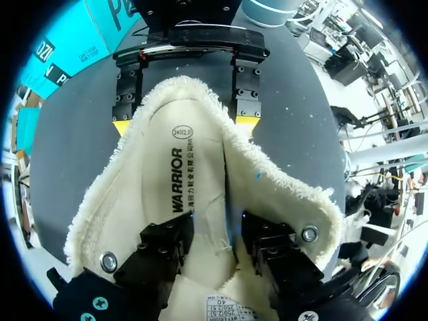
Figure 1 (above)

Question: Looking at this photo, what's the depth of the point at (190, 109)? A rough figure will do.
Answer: 109 mm.

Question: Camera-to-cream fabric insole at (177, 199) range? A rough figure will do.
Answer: 106 mm.

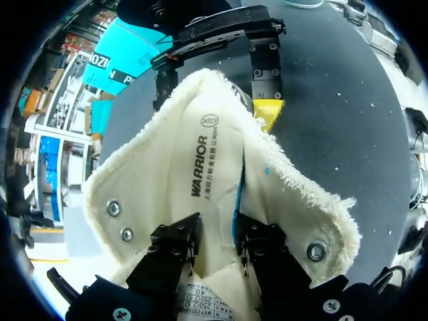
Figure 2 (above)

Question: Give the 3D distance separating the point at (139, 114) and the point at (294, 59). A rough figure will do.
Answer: 244 mm.

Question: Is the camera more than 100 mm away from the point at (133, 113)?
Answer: Yes.

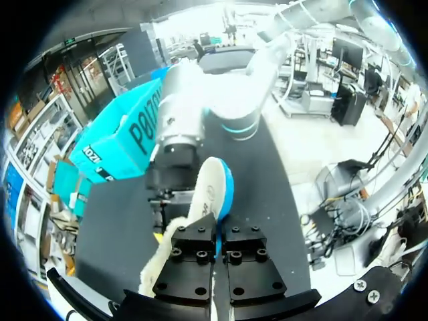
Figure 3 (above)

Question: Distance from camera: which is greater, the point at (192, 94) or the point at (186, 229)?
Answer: The point at (192, 94).

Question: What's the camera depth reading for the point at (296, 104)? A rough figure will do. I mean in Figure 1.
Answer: 162 mm.

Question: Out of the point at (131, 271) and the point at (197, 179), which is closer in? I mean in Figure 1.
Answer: The point at (131, 271).

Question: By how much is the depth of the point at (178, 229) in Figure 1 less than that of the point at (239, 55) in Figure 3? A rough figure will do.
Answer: 1112 mm.

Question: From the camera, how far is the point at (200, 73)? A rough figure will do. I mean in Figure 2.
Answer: 102 mm.

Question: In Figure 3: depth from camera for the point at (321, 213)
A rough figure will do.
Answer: 738 mm.

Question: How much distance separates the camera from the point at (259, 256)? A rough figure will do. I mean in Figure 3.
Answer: 66 mm.

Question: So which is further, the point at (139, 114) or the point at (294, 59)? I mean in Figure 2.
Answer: The point at (139, 114).

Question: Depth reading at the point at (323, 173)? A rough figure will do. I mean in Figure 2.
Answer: 90 mm.

